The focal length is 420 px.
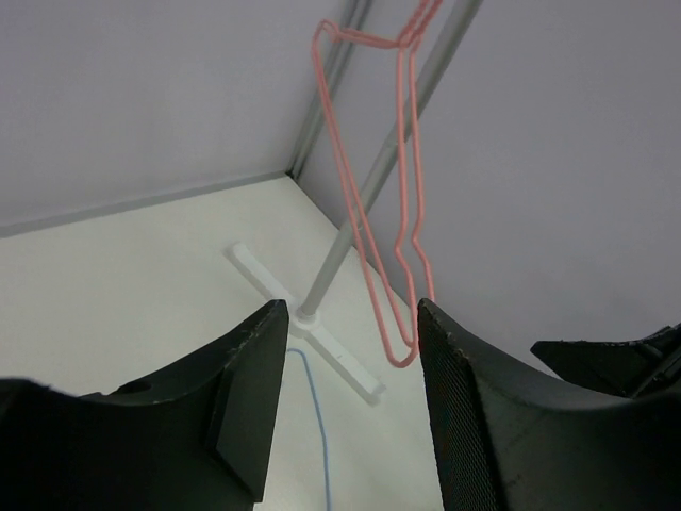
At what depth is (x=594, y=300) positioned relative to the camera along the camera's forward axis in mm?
662

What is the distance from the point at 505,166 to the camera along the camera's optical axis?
27.29 inches

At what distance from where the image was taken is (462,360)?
0.089m

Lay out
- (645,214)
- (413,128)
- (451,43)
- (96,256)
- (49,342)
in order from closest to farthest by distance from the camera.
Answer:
(451,43) < (413,128) < (49,342) < (645,214) < (96,256)

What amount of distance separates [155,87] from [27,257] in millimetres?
319

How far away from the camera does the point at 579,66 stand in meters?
0.585

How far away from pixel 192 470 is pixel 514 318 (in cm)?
77.6

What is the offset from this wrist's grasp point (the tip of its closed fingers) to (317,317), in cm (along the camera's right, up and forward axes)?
(-4.9, -8.5, 55.7)

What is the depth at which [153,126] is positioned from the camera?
27.04 inches

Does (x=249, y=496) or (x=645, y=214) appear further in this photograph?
(x=645, y=214)

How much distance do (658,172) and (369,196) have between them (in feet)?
1.338

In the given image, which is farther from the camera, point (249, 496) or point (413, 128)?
point (413, 128)

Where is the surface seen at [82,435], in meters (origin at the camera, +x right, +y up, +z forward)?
(-0.028, -0.019, 0.044)

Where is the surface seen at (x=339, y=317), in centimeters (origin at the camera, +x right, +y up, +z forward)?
(-1.1, -11.3, 76.3)

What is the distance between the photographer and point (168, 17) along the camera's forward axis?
57.7 cm

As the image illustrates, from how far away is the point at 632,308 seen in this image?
62.9cm

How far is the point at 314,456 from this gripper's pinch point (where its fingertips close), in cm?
50.5

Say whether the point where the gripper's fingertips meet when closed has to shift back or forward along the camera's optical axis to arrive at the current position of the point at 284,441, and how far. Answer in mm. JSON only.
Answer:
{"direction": "forward", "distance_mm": 428}

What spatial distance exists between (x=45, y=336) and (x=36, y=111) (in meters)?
0.302

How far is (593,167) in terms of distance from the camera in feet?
2.005

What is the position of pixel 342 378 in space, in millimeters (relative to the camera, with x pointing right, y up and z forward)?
(-6, -200, 679)

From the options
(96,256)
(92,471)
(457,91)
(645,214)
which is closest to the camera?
(92,471)

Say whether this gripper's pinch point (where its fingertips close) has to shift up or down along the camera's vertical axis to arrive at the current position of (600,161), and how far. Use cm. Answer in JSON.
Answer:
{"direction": "up", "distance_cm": 15.8}

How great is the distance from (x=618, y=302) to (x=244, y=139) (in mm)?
737

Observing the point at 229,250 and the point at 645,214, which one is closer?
the point at 645,214

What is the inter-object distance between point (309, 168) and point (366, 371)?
525 mm

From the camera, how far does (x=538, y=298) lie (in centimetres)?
72.0
